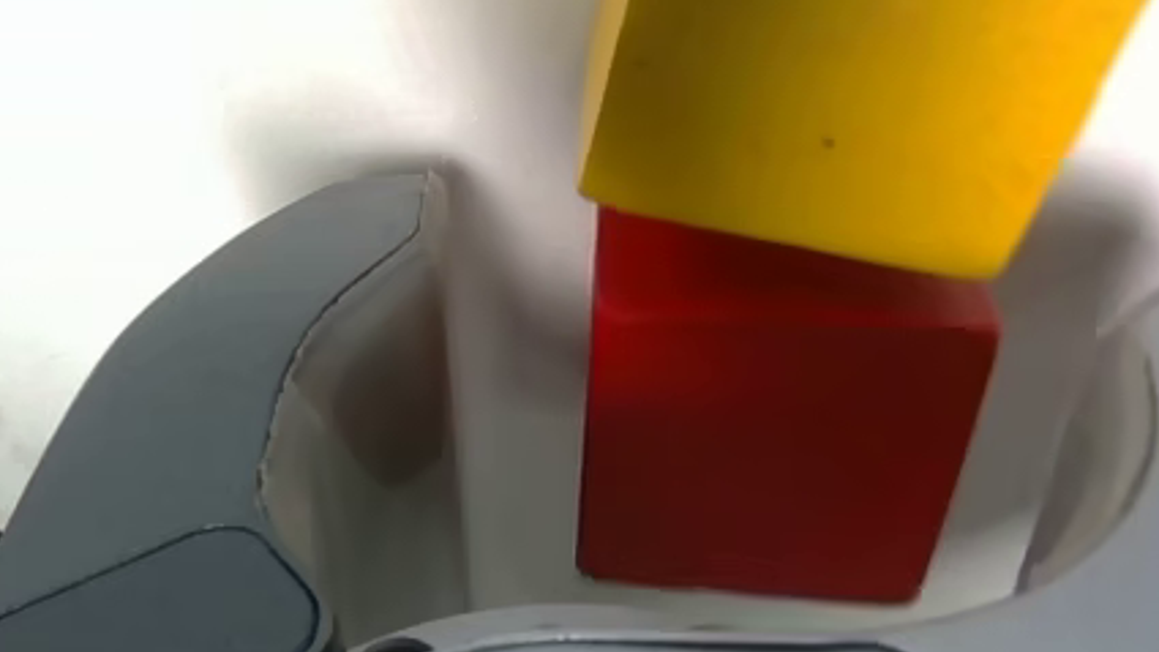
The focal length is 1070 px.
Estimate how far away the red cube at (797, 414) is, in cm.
10.8
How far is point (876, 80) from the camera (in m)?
0.088
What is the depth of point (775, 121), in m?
0.092
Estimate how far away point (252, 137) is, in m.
0.148
